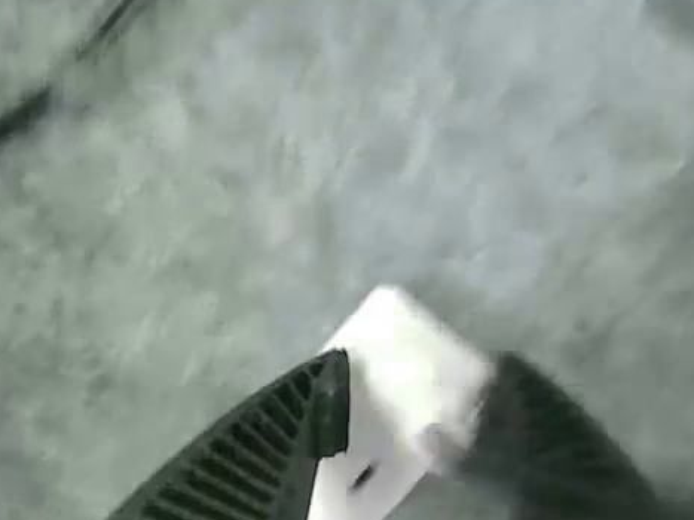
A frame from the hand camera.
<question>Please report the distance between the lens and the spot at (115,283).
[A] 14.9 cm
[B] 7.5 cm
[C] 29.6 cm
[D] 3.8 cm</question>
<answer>[A] 14.9 cm</answer>
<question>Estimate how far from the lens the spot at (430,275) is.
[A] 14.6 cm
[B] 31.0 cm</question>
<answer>[A] 14.6 cm</answer>
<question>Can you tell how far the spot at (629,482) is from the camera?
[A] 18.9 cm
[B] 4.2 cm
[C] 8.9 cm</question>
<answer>[C] 8.9 cm</answer>
